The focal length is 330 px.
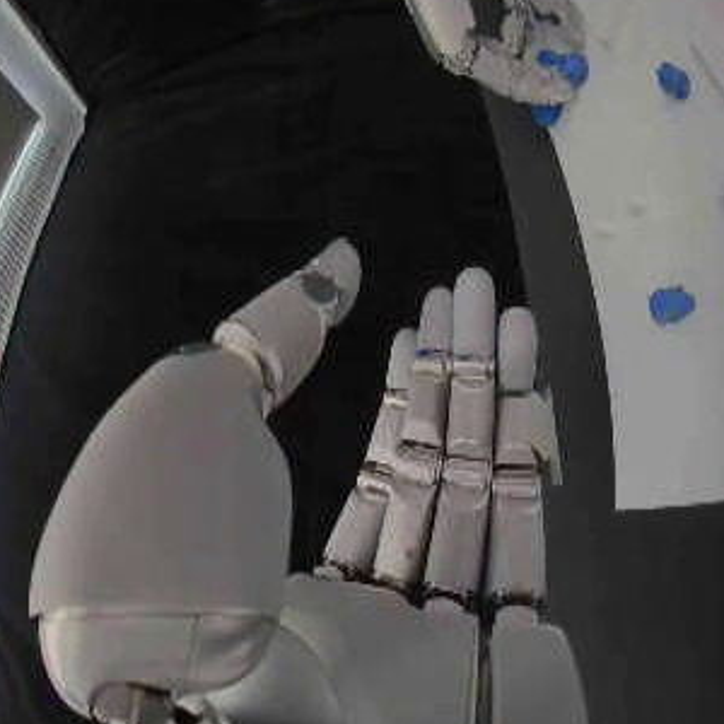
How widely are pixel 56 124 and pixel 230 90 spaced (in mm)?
1073

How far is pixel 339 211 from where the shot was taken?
771 millimetres

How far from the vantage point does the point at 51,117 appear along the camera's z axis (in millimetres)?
992

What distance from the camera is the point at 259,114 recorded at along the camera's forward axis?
928 millimetres

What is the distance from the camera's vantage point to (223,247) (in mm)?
818

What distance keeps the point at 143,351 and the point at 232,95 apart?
804 mm

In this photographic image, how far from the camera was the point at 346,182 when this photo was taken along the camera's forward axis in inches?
31.08

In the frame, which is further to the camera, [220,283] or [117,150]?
[117,150]

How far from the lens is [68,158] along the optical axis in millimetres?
1154

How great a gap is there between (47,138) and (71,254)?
675 mm

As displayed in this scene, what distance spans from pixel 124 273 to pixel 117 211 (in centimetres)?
28.6

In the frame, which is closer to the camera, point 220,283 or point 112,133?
point 220,283

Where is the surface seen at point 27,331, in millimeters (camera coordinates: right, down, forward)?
(-1381, -135, 900)

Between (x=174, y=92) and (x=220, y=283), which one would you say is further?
(x=174, y=92)

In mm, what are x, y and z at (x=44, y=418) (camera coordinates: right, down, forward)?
(-1094, 143, 778)

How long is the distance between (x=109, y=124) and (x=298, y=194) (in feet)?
4.190

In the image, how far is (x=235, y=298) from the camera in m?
0.766

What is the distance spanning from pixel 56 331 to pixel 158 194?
0.572 metres

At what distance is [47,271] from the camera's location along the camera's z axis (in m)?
0.967

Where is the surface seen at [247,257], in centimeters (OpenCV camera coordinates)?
(-28.9, -22.1, 79.3)

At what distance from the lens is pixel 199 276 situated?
2.651ft
